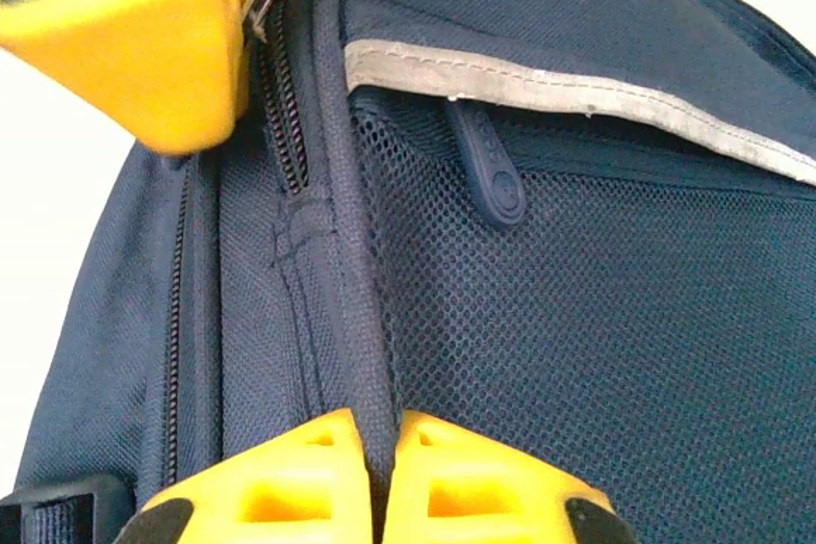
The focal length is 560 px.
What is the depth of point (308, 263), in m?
0.089
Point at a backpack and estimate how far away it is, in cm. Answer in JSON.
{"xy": [504, 205], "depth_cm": 11.1}
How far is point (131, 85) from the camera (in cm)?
8.7
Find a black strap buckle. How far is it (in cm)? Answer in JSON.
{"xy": [99, 502], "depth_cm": 11.6}
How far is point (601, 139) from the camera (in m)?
0.136
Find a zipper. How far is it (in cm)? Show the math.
Location: (493, 175)
Endpoints: (467, 100), (509, 227)
Size in the image = sqrt((509 - 467)**2 + (227 - 100)**2) = 134 px
True size ~ 2.7 cm
Distance from the camera = focal length * true size / size in the image = 560 * 2.7 / 134 = 11.3 cm
